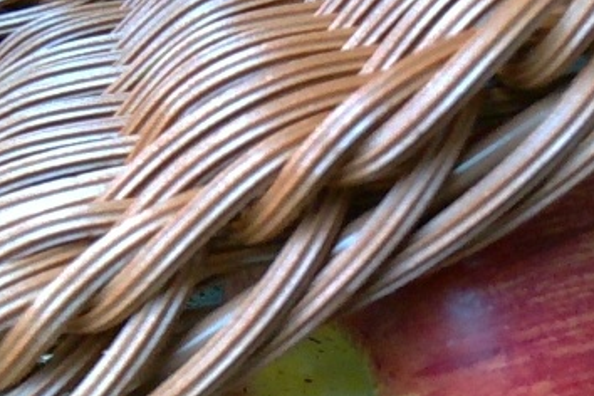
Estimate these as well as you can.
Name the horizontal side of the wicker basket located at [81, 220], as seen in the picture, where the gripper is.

Right

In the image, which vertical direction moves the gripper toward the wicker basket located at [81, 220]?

Up

